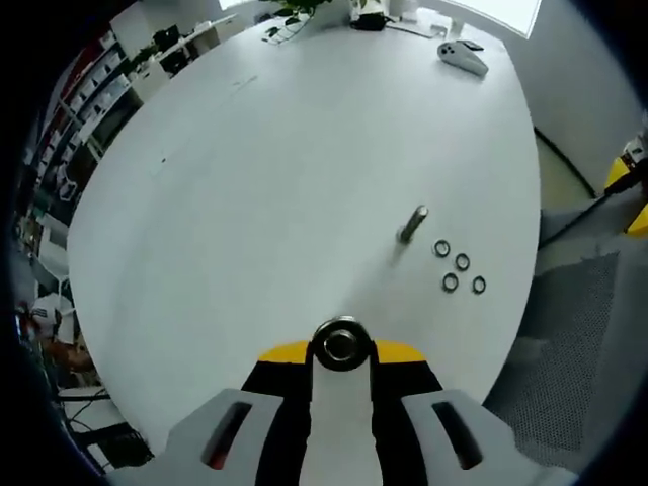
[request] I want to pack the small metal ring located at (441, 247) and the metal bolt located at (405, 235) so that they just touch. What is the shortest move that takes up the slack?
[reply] 2.7 cm
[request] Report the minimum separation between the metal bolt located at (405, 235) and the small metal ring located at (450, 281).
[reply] 4.9 cm
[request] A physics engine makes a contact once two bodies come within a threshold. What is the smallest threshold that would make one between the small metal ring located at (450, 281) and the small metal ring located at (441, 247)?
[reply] 1.7 cm
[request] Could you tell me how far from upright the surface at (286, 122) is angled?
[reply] 90 degrees
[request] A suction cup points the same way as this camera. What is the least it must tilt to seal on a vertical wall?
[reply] 71 degrees
